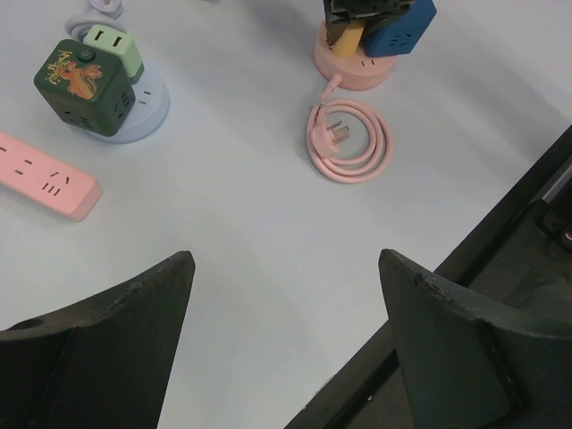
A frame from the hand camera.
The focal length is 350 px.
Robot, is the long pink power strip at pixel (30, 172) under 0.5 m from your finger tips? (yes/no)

Yes

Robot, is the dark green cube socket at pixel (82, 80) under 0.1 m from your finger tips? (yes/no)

No

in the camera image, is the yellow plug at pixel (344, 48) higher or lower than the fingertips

Higher

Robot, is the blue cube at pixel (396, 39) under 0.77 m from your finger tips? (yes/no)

Yes

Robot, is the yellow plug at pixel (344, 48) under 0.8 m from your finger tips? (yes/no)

Yes

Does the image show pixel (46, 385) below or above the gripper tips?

Below

